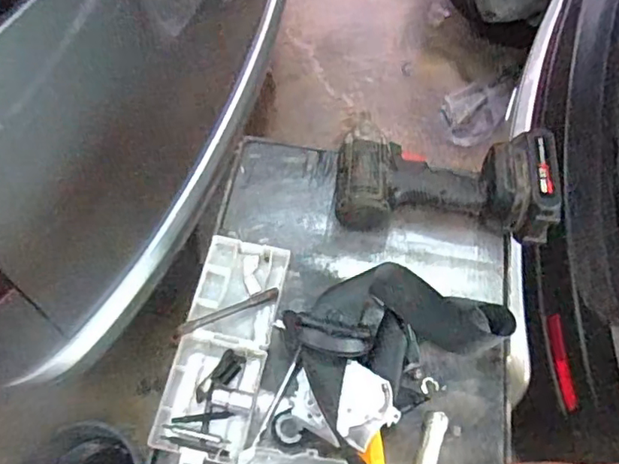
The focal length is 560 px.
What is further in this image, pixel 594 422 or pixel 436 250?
pixel 594 422

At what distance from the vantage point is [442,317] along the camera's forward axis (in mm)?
568

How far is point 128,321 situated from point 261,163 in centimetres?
65.1

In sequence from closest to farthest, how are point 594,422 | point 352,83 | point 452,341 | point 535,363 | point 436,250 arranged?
point 452,341 < point 436,250 < point 594,422 < point 535,363 < point 352,83

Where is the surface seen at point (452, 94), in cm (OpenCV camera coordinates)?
(48.8, -46.8, 191.6)

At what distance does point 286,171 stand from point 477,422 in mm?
342

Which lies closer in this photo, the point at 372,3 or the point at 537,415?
the point at 537,415

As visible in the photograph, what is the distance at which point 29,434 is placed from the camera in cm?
125.2

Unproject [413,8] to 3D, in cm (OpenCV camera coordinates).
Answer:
(40.9, -87.9, 220.5)

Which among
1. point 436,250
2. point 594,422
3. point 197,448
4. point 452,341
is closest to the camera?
point 197,448

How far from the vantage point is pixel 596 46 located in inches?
46.61

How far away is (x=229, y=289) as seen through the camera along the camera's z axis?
59.2 cm

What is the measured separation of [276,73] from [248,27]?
0.647m

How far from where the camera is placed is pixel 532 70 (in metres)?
1.340

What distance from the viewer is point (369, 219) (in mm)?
599

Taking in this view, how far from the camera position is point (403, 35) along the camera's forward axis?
2.132m

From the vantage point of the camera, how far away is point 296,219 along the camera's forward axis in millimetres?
638

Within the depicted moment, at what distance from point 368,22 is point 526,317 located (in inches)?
58.11

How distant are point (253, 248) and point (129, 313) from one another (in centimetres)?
65.8

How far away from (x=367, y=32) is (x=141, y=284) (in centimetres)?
144.7

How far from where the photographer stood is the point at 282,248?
62.4 cm

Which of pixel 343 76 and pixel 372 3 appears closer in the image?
pixel 343 76

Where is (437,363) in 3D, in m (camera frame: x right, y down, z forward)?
(0.128, 0.131, 0.562)
